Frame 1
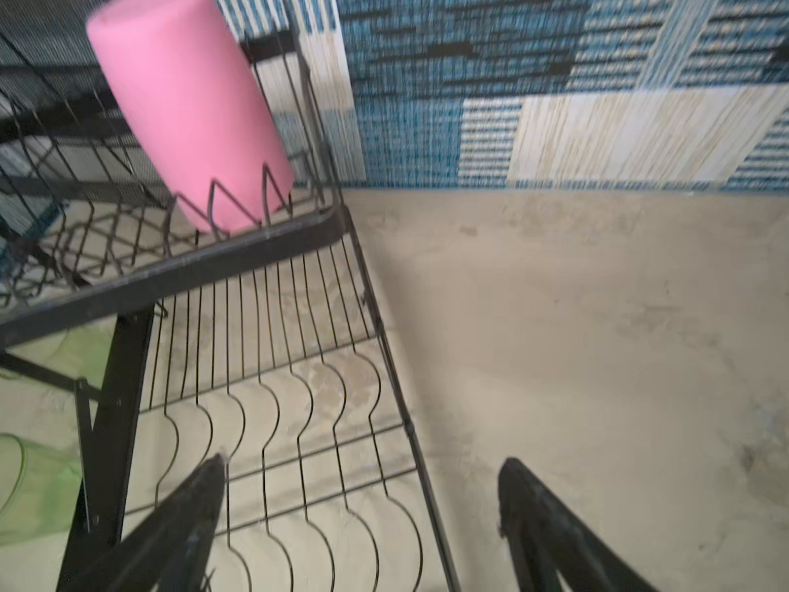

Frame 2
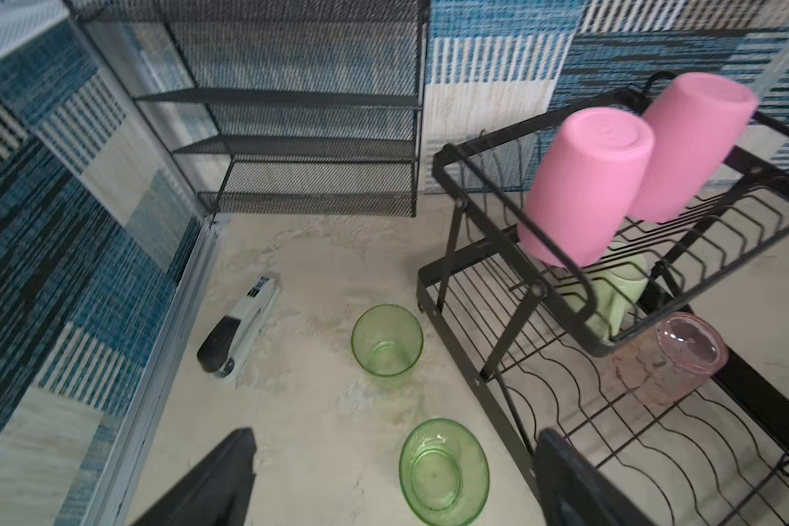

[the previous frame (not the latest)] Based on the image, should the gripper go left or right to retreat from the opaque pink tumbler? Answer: Right.
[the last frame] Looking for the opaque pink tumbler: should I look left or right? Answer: Right.
